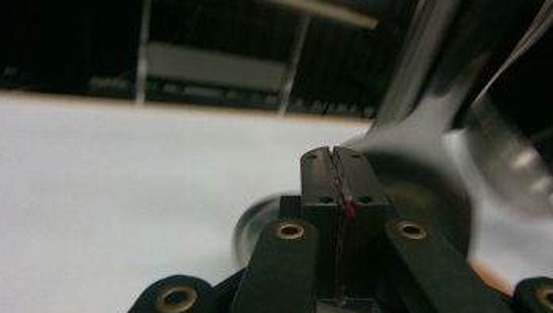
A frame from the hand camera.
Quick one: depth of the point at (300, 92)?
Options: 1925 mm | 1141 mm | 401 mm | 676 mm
1925 mm
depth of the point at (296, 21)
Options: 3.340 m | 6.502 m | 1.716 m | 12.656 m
1.716 m
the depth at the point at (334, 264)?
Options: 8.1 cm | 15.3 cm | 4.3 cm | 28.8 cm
8.1 cm
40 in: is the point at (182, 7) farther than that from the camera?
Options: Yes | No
Yes
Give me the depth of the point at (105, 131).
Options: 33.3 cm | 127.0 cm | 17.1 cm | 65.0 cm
33.3 cm
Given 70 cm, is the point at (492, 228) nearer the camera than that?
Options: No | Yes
Yes
